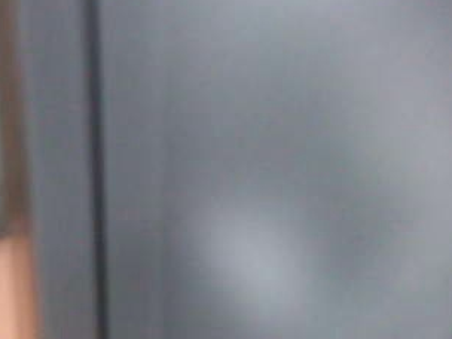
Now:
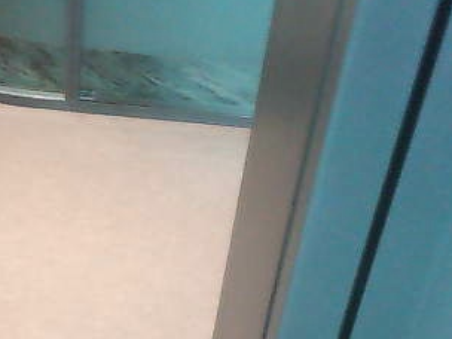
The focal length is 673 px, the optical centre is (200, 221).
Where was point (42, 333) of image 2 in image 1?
out of view
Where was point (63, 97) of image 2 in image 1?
out of view
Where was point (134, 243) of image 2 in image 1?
out of view
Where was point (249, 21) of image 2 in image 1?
hidden
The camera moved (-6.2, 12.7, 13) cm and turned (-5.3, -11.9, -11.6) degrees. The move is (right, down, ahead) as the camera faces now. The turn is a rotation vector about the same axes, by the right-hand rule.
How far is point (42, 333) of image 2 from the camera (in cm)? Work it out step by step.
In image 1: out of view, so can't triangulate
Depth ≈ 137.6 cm
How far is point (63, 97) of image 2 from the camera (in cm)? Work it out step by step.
In image 1: out of view, so can't triangulate
Depth ≈ 242.0 cm
